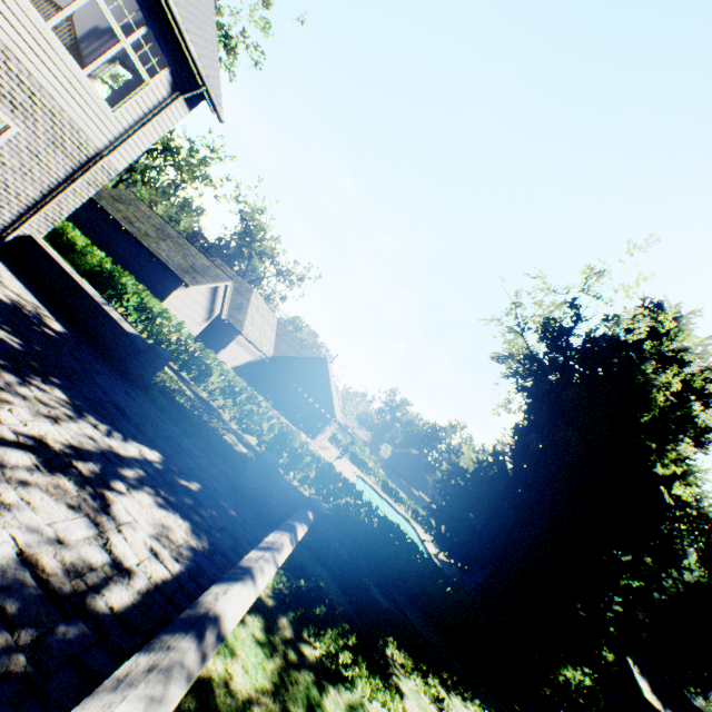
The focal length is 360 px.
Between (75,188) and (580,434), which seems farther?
(580,434)

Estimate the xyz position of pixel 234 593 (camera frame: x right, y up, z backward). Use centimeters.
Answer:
(-104, -203, -305)

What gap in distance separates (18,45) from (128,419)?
7548 millimetres

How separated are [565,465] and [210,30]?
25359 mm

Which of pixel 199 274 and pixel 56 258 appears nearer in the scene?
pixel 56 258

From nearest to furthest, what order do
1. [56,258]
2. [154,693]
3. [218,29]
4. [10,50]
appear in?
1. [154,693]
2. [10,50]
3. [56,258]
4. [218,29]

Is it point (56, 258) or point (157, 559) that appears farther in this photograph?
point (56, 258)

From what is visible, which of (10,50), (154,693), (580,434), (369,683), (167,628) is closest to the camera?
(154,693)

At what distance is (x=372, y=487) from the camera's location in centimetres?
4791

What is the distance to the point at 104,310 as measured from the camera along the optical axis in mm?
8523

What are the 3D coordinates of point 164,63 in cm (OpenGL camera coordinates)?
(-567, 863, -1052)

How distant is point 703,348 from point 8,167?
3356 cm

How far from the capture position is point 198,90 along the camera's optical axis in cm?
970

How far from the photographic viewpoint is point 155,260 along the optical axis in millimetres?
22484

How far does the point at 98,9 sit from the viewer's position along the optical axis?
1118cm

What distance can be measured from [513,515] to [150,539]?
21639mm

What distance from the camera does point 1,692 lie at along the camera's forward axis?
6.98 feet

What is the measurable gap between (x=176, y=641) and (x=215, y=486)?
496 centimetres

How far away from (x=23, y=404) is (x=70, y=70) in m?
7.70

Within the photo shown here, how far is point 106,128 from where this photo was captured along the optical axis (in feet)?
29.2

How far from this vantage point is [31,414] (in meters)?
4.51

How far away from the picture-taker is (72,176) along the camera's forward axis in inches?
355

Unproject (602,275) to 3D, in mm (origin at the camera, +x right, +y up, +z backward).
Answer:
(11854, 3880, -17125)
